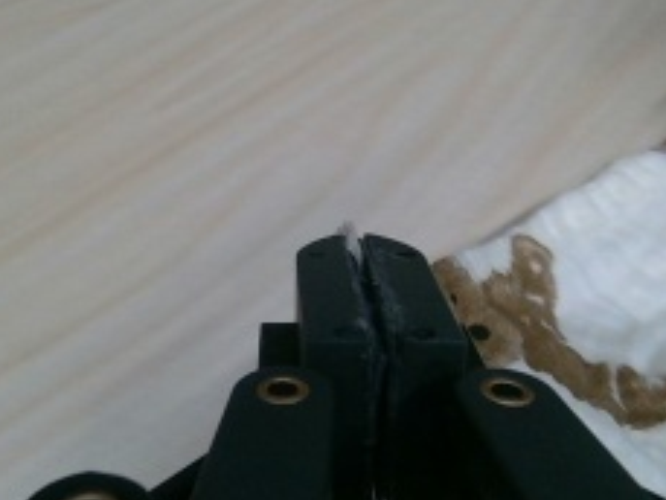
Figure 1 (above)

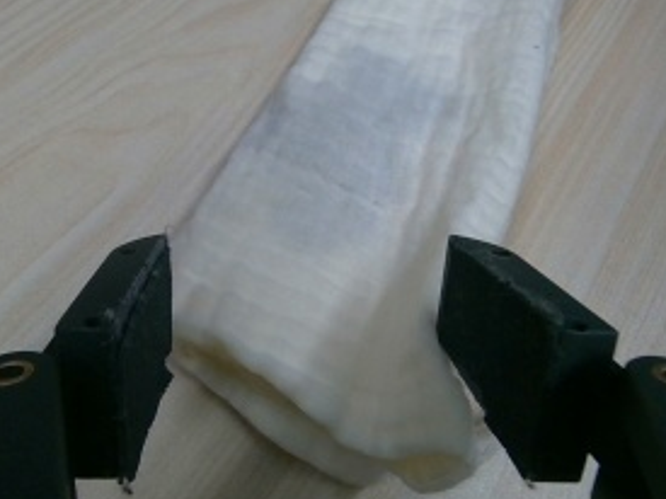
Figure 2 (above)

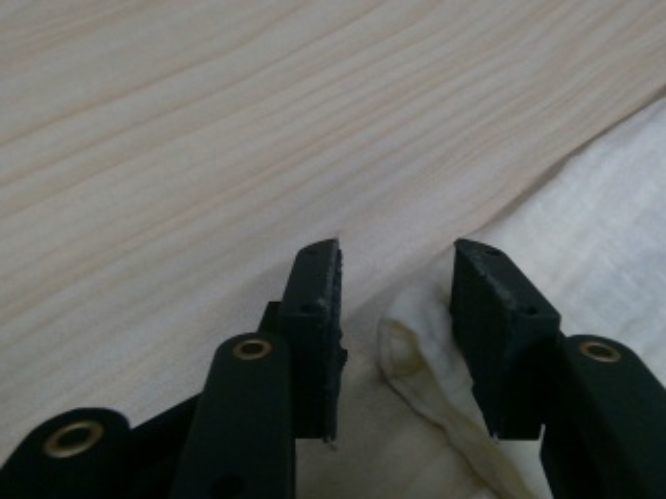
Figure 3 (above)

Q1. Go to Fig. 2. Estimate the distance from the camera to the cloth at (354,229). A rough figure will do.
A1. 5 in

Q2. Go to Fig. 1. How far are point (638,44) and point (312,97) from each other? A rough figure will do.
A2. 5 in

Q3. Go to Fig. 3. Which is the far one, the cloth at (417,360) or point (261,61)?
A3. point (261,61)

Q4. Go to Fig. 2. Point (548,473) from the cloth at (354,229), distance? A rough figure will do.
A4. 3 in

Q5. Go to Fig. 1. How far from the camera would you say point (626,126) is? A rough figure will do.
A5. 9 in

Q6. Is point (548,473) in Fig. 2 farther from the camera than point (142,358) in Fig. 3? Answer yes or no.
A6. no

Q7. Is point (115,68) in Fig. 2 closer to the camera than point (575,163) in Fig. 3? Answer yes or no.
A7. no

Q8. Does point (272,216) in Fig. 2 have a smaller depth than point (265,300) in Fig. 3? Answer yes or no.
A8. no

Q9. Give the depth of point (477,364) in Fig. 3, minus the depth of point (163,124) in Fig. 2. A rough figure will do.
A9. -3 in

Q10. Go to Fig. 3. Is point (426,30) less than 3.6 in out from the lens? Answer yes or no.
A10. no

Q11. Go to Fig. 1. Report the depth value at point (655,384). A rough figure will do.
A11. 7 in

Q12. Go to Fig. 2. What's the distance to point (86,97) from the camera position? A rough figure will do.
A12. 6 in

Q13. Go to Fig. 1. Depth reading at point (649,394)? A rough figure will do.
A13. 7 in

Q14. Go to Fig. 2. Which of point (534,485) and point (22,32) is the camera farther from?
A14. point (22,32)

